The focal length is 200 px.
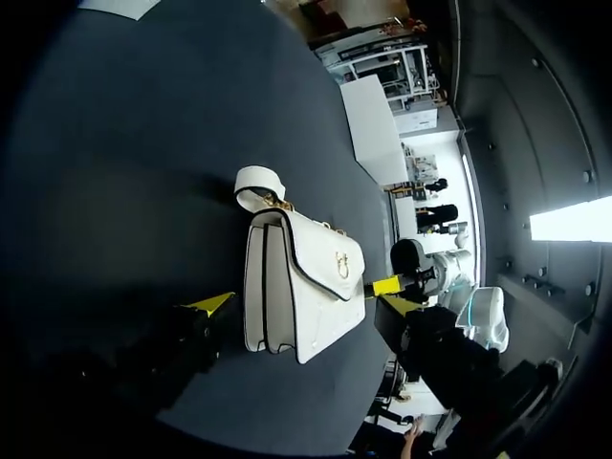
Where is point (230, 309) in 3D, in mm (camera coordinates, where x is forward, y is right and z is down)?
(101, -42, 46)

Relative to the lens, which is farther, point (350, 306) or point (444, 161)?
point (444, 161)

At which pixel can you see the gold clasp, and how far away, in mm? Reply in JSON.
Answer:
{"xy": [340, 265], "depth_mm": 228}

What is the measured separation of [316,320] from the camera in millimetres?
173

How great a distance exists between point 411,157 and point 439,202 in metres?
1.50

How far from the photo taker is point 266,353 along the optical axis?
19.1 centimetres

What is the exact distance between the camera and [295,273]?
0.16m

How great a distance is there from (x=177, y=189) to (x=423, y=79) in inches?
172.39

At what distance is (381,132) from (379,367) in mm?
896

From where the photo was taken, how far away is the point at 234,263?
17.8cm

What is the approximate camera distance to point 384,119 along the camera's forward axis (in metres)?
0.53

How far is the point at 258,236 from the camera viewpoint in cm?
18.3

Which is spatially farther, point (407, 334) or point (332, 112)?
point (332, 112)

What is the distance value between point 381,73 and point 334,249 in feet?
12.58

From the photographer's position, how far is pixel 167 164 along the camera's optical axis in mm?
126

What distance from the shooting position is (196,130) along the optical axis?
14.9 centimetres

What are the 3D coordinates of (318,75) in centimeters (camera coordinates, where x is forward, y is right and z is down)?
(44.5, 3.7, -42.5)

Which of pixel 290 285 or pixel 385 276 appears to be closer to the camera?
pixel 290 285
